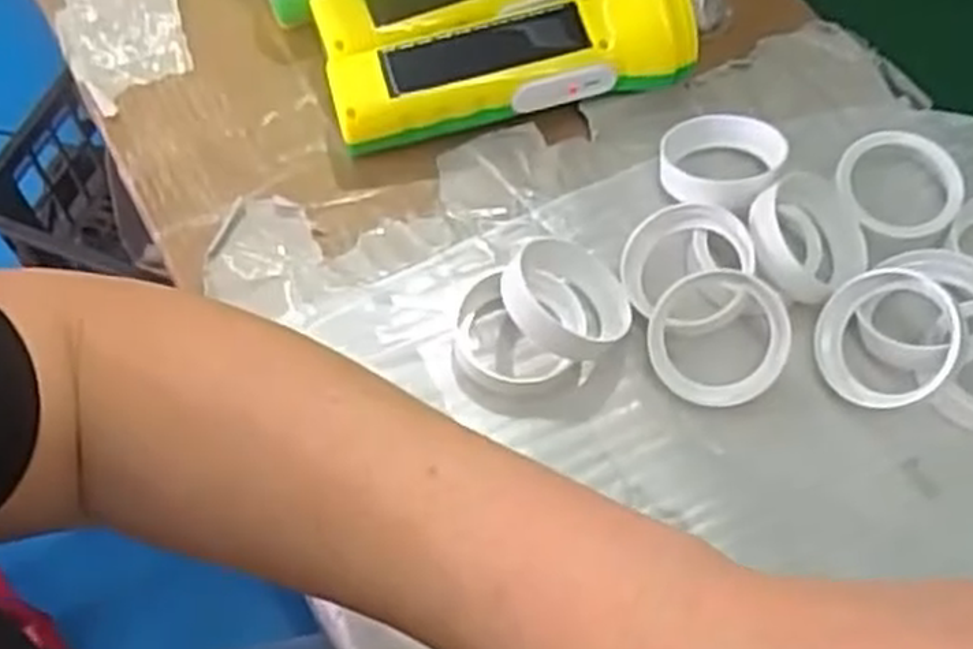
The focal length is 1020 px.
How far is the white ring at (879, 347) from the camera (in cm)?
40.1
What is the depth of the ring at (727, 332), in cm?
40.1
